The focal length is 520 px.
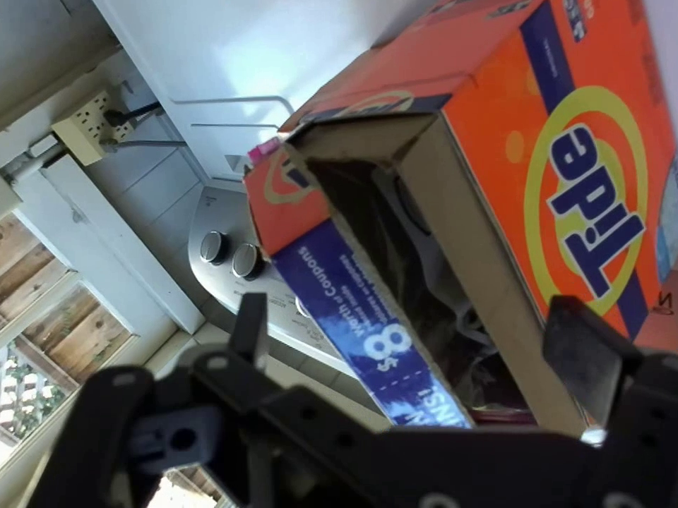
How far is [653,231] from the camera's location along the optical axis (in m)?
0.349

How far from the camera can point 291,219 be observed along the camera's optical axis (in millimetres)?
192

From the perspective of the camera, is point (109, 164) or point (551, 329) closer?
point (551, 329)

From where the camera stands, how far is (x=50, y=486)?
0.077 metres

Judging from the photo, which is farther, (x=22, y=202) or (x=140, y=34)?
(x=22, y=202)

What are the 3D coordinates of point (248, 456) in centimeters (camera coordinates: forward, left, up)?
(9.8, 1.8, -3.9)

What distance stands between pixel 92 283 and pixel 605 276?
894 millimetres

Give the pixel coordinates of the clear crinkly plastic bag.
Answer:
(469, 316)

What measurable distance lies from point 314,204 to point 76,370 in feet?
9.024

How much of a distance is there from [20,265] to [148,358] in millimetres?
1560

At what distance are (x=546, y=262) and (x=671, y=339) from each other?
0.188m

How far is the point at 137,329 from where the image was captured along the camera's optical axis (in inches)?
40.93

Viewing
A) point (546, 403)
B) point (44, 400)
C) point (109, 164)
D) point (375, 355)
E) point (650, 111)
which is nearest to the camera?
point (375, 355)

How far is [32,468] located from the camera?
3.093 ft

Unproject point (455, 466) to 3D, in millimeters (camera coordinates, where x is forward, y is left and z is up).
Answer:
(85, -19, -35)

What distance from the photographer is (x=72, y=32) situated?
33.83 inches

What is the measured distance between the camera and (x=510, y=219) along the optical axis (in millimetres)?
252

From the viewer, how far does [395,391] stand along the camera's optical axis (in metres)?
0.224
